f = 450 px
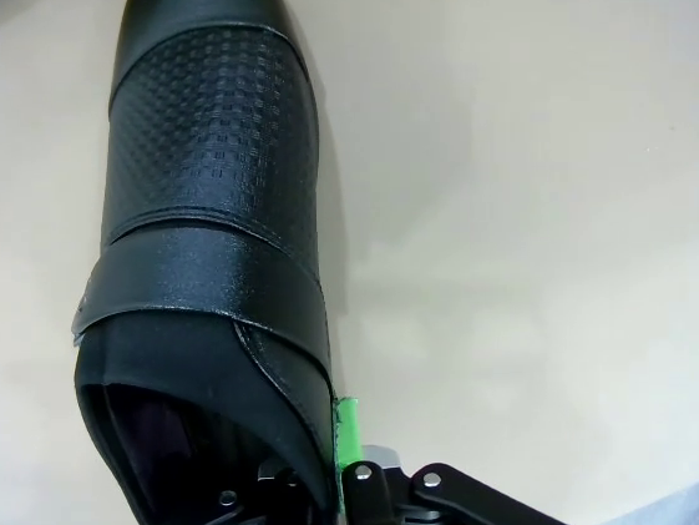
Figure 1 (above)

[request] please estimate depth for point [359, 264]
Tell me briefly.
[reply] It's about 19.8 cm away.
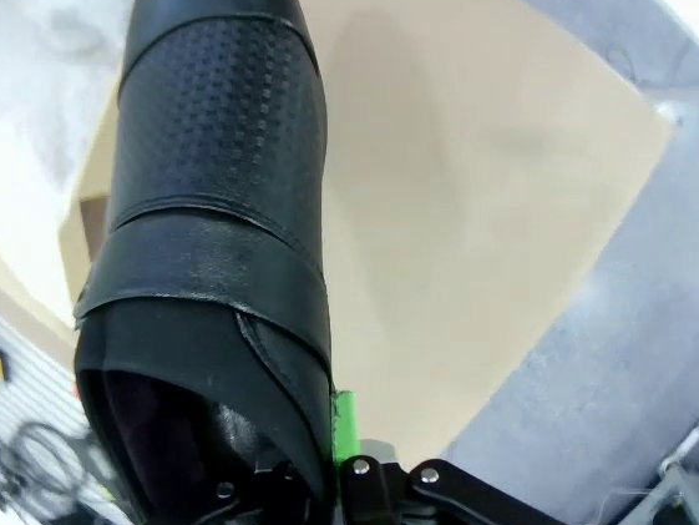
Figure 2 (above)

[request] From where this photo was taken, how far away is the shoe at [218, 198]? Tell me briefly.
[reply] Its depth is about 9.8 cm.
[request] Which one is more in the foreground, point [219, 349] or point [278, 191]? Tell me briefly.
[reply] Point [219, 349] is closer.
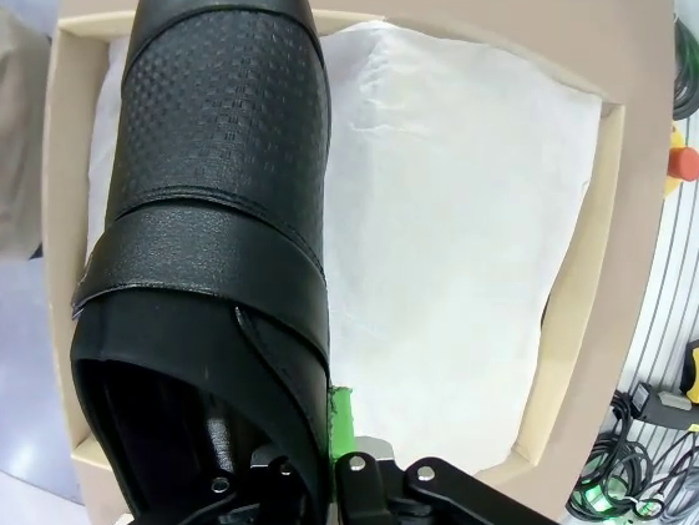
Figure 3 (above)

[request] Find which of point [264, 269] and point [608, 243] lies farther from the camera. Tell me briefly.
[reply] Point [608, 243] is farther.
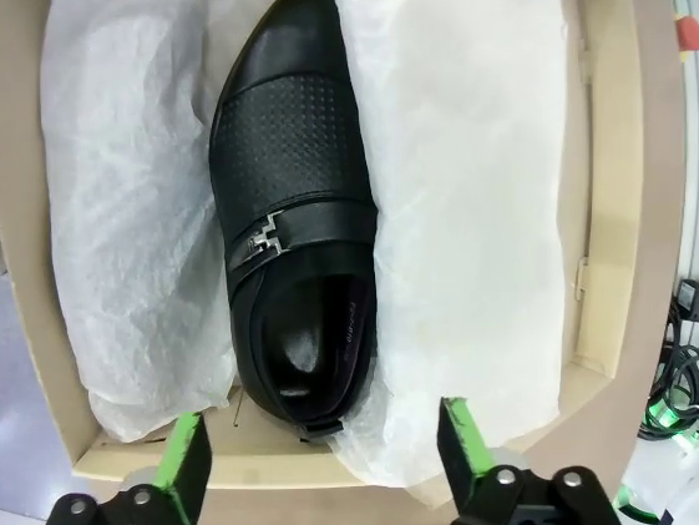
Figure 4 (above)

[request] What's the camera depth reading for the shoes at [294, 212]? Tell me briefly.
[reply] The depth is 18.2 cm.
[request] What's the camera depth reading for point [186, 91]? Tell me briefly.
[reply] Roughly 20.2 cm from the viewpoint.
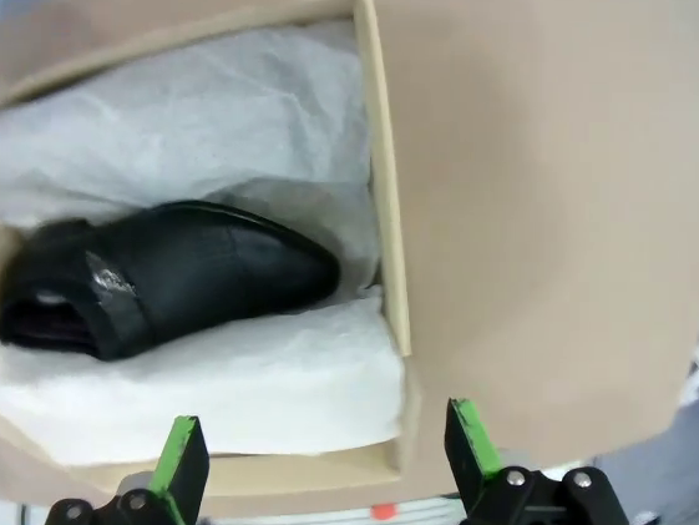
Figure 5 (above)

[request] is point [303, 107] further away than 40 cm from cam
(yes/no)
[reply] no
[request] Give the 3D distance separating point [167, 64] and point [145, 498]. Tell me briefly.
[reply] It's about 20.5 cm.
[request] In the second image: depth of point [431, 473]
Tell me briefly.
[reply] It's about 9.5 cm away.
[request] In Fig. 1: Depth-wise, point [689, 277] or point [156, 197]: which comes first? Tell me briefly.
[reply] Looks like point [156, 197].
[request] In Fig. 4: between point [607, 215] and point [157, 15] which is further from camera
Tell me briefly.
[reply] Looks like point [607, 215].
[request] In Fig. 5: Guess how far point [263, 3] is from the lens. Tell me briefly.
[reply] It's roughly 19.3 cm from the lens.
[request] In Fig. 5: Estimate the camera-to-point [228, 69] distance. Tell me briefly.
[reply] Estimated at 20.9 cm.
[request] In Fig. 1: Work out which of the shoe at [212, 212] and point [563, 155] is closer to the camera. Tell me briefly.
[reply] The shoe at [212, 212] is nearer the lens.
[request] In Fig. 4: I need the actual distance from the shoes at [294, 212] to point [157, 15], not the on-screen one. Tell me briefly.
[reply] Around 11.9 cm, point to point.
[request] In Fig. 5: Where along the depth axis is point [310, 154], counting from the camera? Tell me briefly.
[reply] It's roughly 22.5 cm from the lens.
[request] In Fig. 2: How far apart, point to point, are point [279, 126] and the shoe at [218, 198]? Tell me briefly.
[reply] My estimate is 2.8 cm.
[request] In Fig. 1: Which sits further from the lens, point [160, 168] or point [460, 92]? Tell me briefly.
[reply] Point [460, 92], by depth.
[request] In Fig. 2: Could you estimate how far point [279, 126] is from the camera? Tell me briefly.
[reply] 11.3 cm, roughly.
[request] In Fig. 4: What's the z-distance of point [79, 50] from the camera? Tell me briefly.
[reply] It's roughly 18.3 cm from the lens.
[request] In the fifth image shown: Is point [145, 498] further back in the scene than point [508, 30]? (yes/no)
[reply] no
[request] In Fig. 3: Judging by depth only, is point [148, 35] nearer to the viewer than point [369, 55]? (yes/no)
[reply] yes
